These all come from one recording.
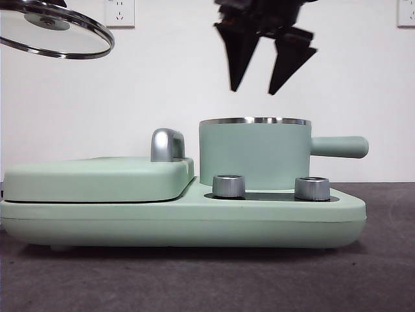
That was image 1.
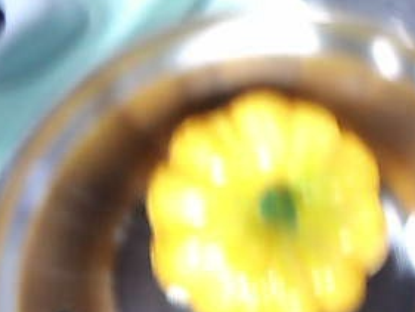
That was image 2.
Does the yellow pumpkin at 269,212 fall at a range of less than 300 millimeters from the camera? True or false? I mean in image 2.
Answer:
true
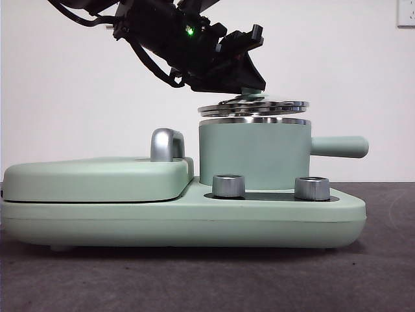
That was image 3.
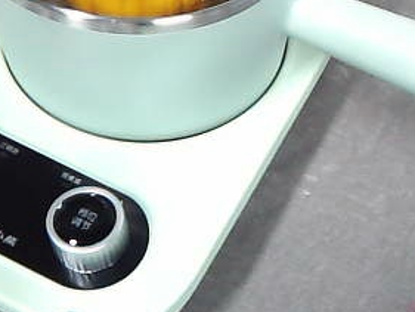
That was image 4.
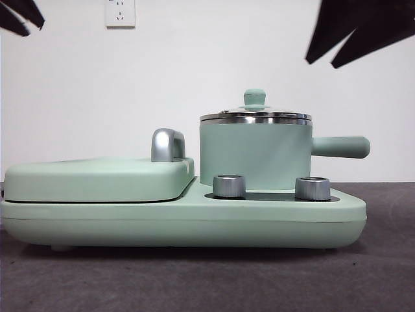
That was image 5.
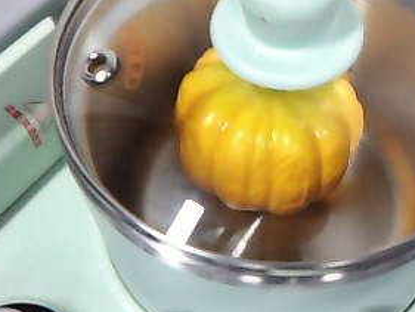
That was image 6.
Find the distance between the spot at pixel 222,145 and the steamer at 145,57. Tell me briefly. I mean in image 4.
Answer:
roughly 74 millimeters
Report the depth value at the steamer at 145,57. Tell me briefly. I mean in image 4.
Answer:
Approximately 282 millimeters.
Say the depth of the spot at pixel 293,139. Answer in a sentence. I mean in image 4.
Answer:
It's about 407 millimeters away.
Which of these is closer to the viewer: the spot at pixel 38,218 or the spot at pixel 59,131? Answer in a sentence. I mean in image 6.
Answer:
The spot at pixel 59,131 is the nearer one.
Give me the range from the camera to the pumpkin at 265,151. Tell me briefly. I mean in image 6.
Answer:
263 millimeters from the camera.
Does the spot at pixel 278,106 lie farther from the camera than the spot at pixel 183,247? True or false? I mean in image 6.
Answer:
true
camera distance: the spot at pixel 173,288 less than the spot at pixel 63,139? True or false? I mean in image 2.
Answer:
false
